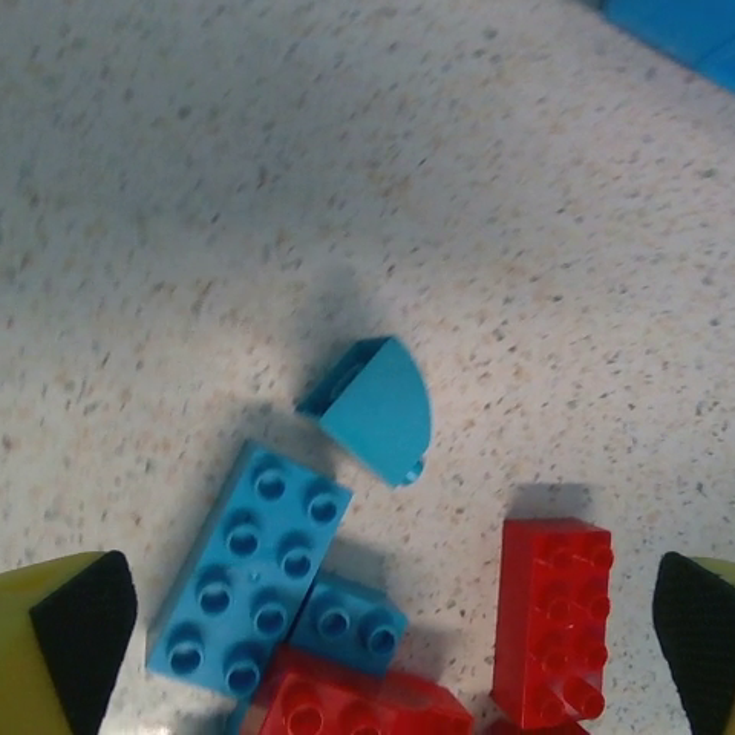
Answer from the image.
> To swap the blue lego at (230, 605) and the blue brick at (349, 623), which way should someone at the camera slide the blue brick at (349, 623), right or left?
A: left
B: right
A
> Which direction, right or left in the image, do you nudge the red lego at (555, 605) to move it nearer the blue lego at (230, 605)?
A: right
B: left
B
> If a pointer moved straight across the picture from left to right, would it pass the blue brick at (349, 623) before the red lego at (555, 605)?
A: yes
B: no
A
